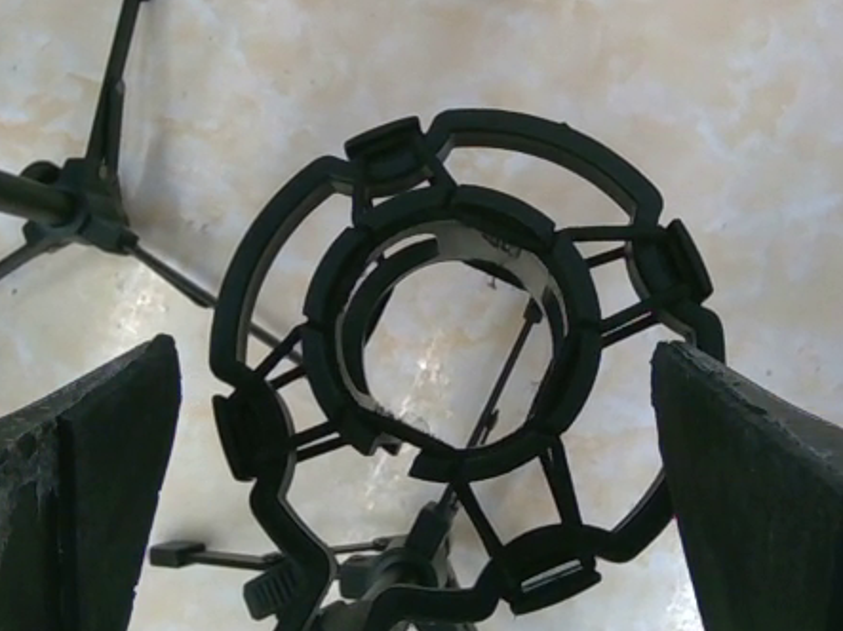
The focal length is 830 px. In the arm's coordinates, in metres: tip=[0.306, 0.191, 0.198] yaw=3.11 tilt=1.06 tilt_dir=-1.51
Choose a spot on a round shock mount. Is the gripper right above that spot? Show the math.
Round shock mount: at (427, 219)
Spot straight below the gripper: (491, 380)
Error right in the image: about 0.000 m
Error up in the image: about 0.028 m
Image right, in the arm's axes = (cos(yaw), sin(yaw)) = (cos(3.11), sin(3.11)) = (-1.000, 0.032)
Image up, in the arm's axes = (-sin(yaw), cos(yaw)) = (-0.032, -1.000)
Move = error right * image right + error up * image up = 0.000 * (-1.000, 0.032) + 0.028 * (-0.032, -1.000) = (-0.001, -0.028) m
New position = tip + move = (0.306, 0.191) + (-0.001, -0.028) = (0.305, 0.163) m
Distance to move = sqrt((-0.001)^2 + (-0.028)^2) = 0.028 m
Lined up (within 0.02 m)? 0.028 >= 0.02, so no
